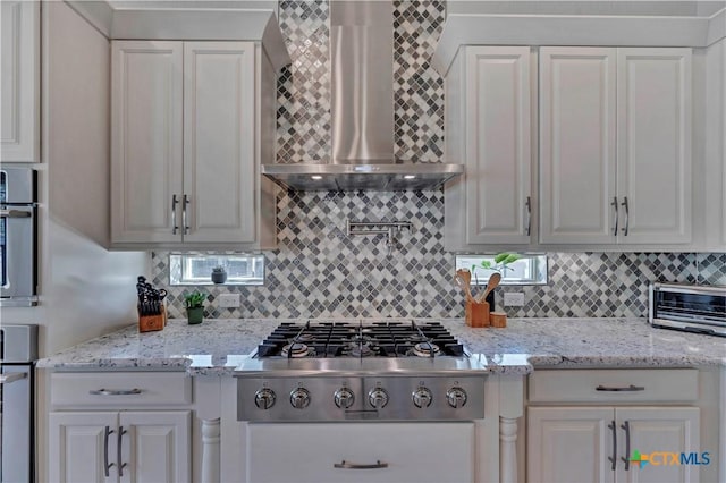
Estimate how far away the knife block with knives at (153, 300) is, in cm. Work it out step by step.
Edge pixels: (142, 275), (145, 332)
Real size ≈ 29.8 cm
Size in the image = √((145 - 142)² + (332 - 275)²) = 57 px
Focal length ≈ 380 px
Depth = focal length × real size / size in the image = 380 × 29.8 / 57 = 198.7 cm
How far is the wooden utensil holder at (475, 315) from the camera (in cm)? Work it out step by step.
Edge pixels: (477, 301), (477, 327)
Real size ≈ 14.1 cm
Size in the image = 327 - 301 = 26 px
Depth = focal length × real size / size in the image = 380 × 14.1 / 26 = 206.1 cm
